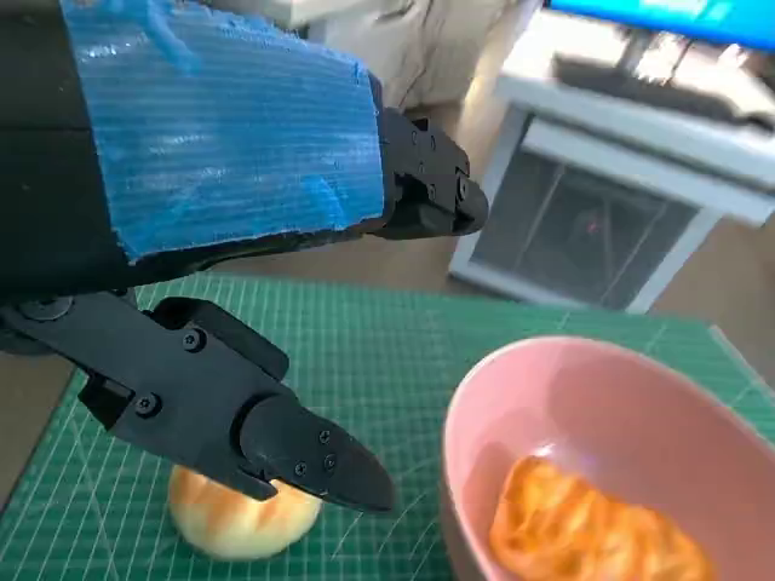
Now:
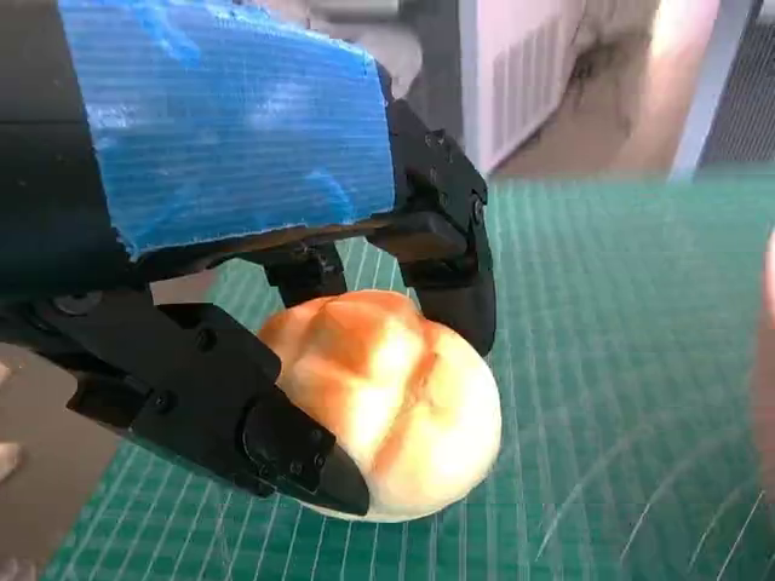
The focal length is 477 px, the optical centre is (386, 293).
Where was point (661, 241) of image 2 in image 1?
[427, 347]
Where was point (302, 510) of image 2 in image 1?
[177, 545]
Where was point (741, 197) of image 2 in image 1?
[477, 318]
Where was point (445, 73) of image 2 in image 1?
hidden
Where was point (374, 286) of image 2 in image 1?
hidden
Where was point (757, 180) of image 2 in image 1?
[487, 306]
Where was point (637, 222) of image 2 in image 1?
[415, 329]
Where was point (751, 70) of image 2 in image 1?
[516, 176]
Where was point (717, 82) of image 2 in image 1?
[495, 180]
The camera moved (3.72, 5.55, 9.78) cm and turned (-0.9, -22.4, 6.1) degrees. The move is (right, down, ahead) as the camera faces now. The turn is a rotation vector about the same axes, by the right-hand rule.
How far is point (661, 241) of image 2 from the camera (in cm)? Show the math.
Match in image 1: (427, 347)
Lens distortion: small
With the camera's turn undone = (427, 347) rotated by (0.9, 22.4, -6.1) degrees = (638, 329)
Parallax in y = 329 − 241 = 88 px
Pixels from centre = 329 − 293 = 36 px
Depth = (focal length × move down − pixels from centre × move ahead) ÷ parallax = (477 × 5.55 − 36 × 9.78) ÷ 88 = (2647.35 − 352.08) ÷ 88 = 2295.27 ÷ 88 = 26.1 cm
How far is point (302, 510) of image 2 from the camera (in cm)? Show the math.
Match in image 1: (177, 545)
Lens distortion: small
With the camera's turn undone = (177, 545) rotated by (0.9, 22.4, -6.1) degrees = (401, 527)
Parallax in x = 401 − 302 = 99 px
Pixels from centre = 401 − 386 = 15 px
Depth = (focal length × move right − pixels from centre × move ahead) ÷ parallax = (477 × 3.72 − 15 × 9.78) ÷ 99 = (1774.44 − 146.7) ÷ 99 = 1627.74 ÷ 99 = 16.4 cm
